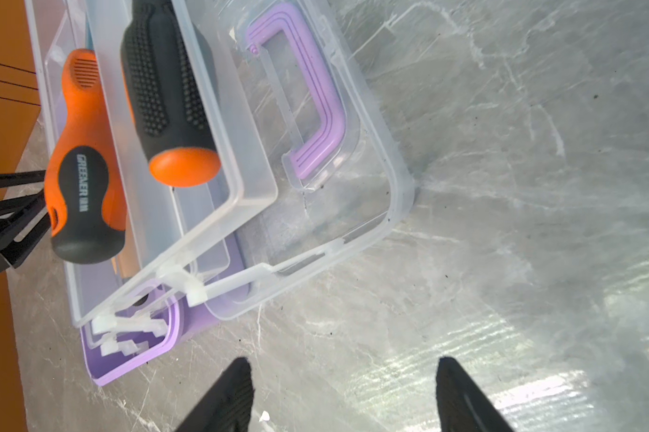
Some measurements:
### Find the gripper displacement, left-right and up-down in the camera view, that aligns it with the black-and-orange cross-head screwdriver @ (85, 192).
Move the gripper 4.5 in to the left and 0.9 in up.

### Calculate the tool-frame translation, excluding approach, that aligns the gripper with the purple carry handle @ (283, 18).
The sideways and vertical offset from the gripper's axis to the purple carry handle @ (283, 18) is 1.8 in to the left and 3.5 in up.

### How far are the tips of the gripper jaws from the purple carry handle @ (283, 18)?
About 9.8 in from the purple carry handle @ (283, 18).

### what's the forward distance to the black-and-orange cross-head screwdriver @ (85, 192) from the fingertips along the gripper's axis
2.6 in from the fingertips.

